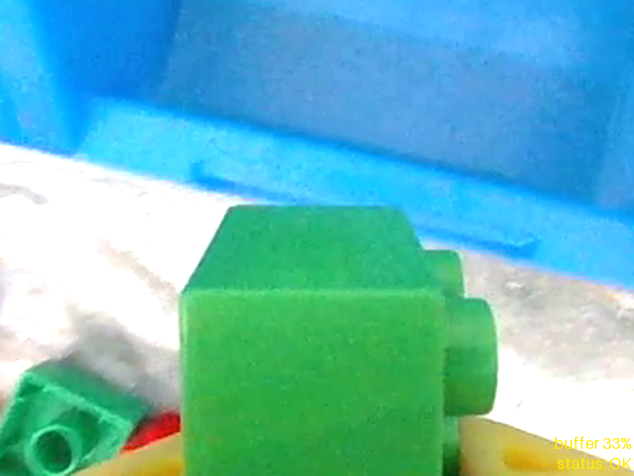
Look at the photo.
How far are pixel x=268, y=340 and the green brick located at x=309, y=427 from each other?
The distance is about 0.7 cm.
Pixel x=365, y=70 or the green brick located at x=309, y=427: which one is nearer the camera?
I'd say the green brick located at x=309, y=427.
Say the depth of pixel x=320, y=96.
Maybe 23.2 cm.
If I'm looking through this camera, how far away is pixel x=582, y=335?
23.5 cm from the camera.
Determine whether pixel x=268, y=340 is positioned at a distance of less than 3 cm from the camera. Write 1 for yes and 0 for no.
0
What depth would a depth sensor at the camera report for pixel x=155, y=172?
Maybe 18.3 cm.
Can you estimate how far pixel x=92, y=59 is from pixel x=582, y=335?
Around 14.8 cm, point to point.
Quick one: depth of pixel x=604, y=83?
Pixel x=604, y=83 sits about 22.8 cm away.
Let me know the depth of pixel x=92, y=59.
Close to 18.0 cm.
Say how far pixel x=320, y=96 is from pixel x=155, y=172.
Estimated: 6.5 cm.
